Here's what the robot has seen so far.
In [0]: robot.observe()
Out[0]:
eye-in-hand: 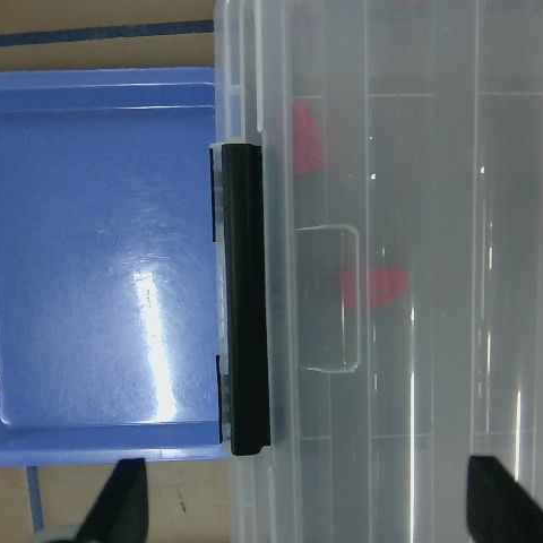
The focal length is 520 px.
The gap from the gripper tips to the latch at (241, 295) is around 14.5 centimetres.
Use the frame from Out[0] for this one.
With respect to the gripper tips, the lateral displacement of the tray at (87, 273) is 17.4 centimetres to the left.
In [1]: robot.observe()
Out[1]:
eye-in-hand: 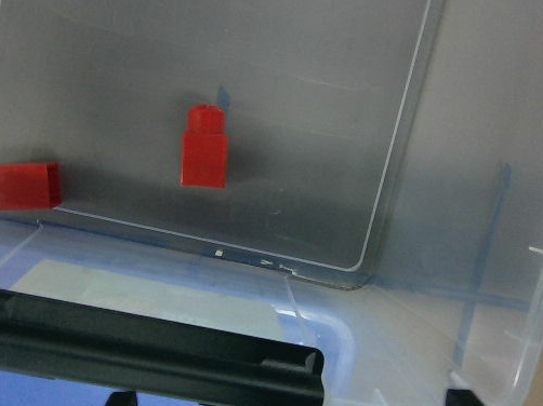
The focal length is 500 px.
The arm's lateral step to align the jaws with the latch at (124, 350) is 7.1 centimetres to the left.
